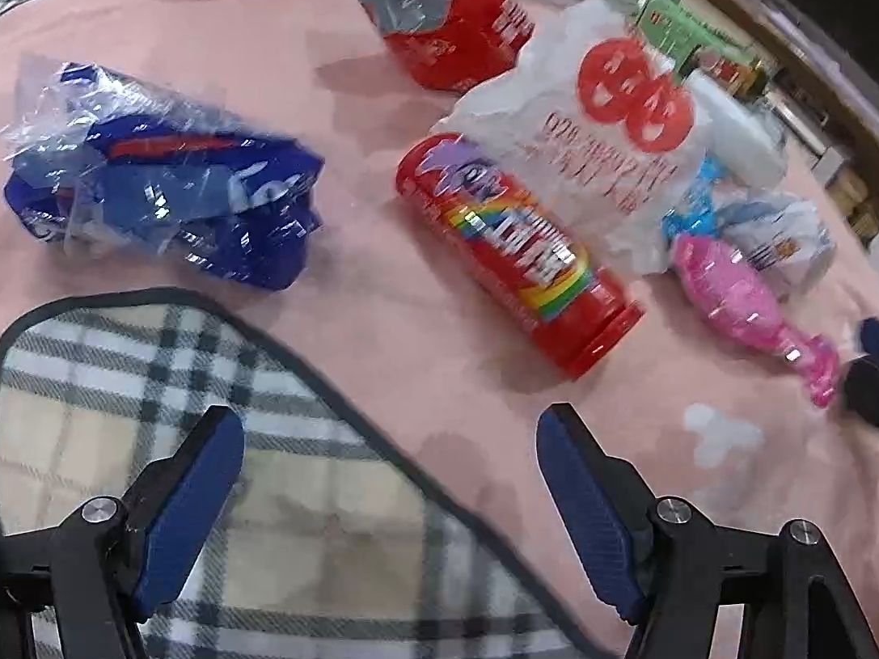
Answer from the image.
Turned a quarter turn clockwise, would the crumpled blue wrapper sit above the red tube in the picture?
Yes.
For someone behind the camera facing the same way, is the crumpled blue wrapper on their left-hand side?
Yes.
